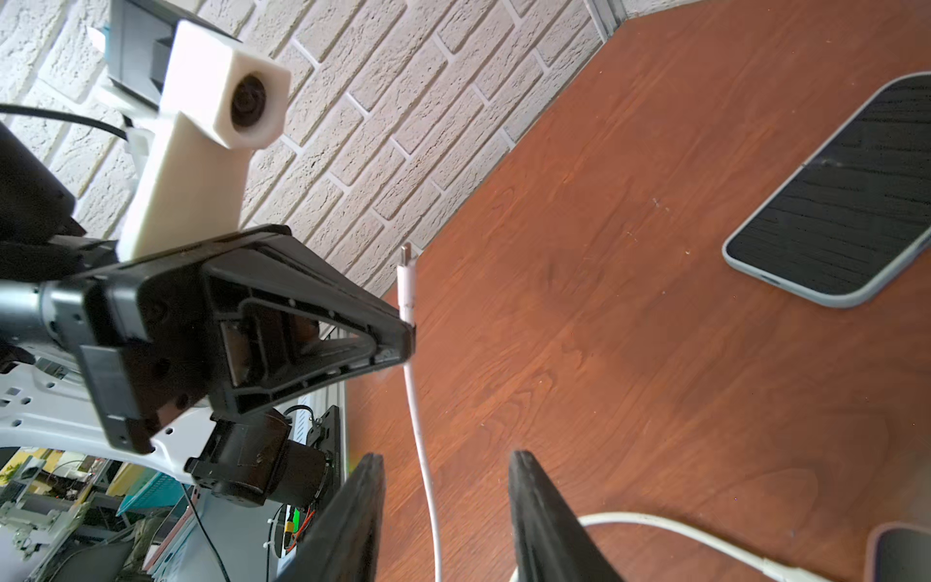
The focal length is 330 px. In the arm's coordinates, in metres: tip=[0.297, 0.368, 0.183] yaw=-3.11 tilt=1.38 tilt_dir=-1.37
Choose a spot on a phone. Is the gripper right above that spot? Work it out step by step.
Phone: at (835, 247)
Going straight down, the gripper lands at: (651, 573)
Error right in the picture ≈ 0.164 m
Error up in the picture ≈ 0.120 m
Picture right, in the arm's axes = (cos(yaw), sin(yaw)) = (cos(-3.11), sin(-3.11)) = (-1.000, -0.032)
Picture up, in the arm's axes = (-sin(yaw), cos(yaw)) = (0.032, -1.000)
Move = error right * picture right + error up * picture up = 0.164 * (-1.000, -0.032) + 0.120 * (0.032, -1.000) = (-0.160, -0.125) m
Target = tip + move = (0.297, 0.368) + (-0.160, -0.125) = (0.137, 0.243) m
Distance to move = sqrt((-0.160)^2 + (-0.125)^2) = 0.203 m
Lined up (within 0.02 m)? 0.203 >= 0.02, so no
